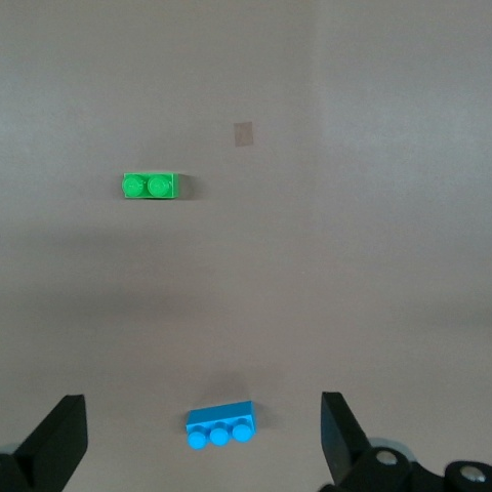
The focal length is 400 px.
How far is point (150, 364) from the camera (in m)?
0.58
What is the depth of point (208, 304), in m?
0.56
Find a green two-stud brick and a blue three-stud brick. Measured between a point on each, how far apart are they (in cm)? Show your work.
Green two-stud brick: at (151, 186), depth ≈ 48.8 cm
Blue three-stud brick: at (220, 424), depth ≈ 55.6 cm
Offset in the image plane ≈ 33.5 cm
Depth offset = 55.6 − 48.8 = 6.8 cm
Total distance = √(offset in the image plane² + depth offset²) = √(33.5² + 6.8²) = 34.2 cm
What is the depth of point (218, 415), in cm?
56.5
